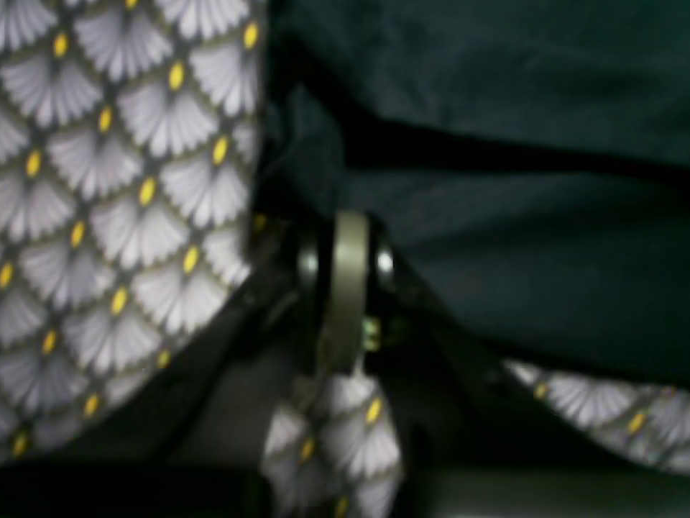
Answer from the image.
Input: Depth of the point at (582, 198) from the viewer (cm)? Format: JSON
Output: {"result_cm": 13.2}
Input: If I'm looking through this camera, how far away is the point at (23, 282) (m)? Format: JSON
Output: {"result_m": 0.130}
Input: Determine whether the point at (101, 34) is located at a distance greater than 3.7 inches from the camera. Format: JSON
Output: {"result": true}
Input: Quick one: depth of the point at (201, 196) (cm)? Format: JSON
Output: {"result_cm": 13.2}
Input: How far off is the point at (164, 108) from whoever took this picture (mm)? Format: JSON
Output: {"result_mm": 129}
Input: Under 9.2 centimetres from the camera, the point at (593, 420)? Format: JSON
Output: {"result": false}
